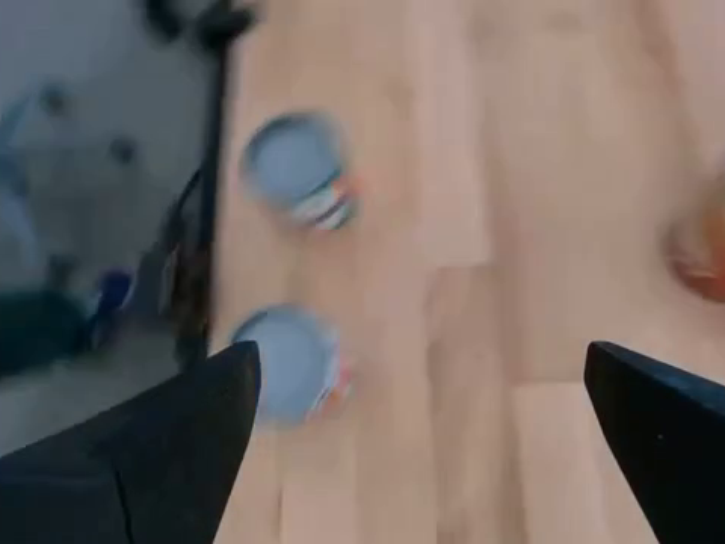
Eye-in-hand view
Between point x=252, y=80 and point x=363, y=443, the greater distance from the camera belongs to point x=252, y=80.
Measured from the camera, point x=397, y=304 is 0.319 m away.
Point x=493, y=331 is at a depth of 0.301 m.
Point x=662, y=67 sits 0.334 m from the camera.
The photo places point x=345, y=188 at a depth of 0.327 m.
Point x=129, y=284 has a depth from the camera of 0.308 m.
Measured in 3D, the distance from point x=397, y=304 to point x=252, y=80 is 0.228 m.
